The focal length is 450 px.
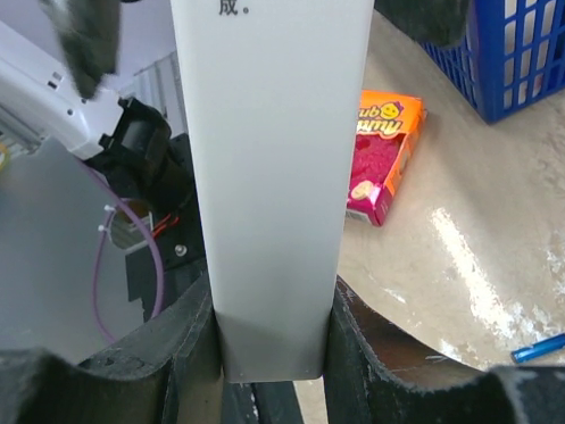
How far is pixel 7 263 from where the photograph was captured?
642 millimetres

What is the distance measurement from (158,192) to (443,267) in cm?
31.8

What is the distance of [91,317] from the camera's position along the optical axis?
20.99 inches

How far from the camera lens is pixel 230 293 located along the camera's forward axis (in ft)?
0.328

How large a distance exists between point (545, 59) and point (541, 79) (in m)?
0.030

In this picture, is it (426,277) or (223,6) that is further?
(426,277)

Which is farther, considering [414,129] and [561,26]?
[414,129]

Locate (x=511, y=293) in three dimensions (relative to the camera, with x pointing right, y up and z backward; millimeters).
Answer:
(194, -70, -378)

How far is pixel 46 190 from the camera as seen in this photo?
27.17 inches

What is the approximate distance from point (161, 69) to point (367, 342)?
2.378 ft

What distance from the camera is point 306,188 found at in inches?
3.37

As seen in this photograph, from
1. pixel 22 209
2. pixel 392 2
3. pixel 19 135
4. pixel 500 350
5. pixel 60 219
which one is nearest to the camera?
pixel 392 2

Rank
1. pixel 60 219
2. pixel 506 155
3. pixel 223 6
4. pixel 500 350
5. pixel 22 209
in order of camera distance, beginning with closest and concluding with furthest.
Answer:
pixel 223 6 < pixel 500 350 < pixel 506 155 < pixel 60 219 < pixel 22 209

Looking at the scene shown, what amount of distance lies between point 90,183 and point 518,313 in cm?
57.3

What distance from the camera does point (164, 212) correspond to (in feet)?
1.786

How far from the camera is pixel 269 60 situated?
0.069 metres

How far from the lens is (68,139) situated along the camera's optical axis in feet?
1.401

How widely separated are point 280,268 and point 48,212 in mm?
664

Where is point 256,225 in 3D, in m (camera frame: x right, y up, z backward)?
(-0.005, -0.003, -0.090)

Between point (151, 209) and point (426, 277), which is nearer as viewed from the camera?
point (426, 277)

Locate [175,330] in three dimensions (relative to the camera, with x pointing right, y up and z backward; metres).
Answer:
(-0.021, -0.024, -0.089)

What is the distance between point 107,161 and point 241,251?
1.319 feet

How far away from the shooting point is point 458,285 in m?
0.397
